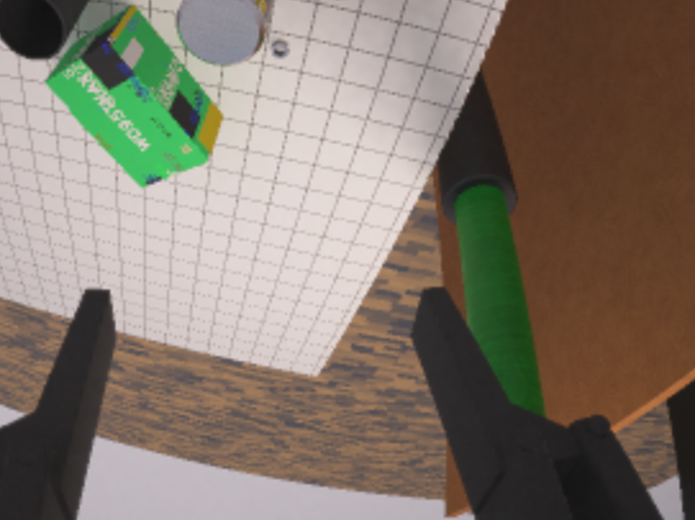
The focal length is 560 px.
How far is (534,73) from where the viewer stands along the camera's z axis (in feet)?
3.145

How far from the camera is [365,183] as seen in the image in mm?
637

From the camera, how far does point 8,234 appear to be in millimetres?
751

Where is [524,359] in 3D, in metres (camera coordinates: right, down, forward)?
(0.152, 0.086, 0.455)

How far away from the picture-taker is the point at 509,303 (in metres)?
0.500

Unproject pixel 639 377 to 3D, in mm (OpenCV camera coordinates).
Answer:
(338, 141, 574)

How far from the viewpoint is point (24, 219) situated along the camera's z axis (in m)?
0.718

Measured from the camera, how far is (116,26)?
42.5cm

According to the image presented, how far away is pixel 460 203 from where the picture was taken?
2.010 ft

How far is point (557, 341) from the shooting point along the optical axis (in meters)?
0.762
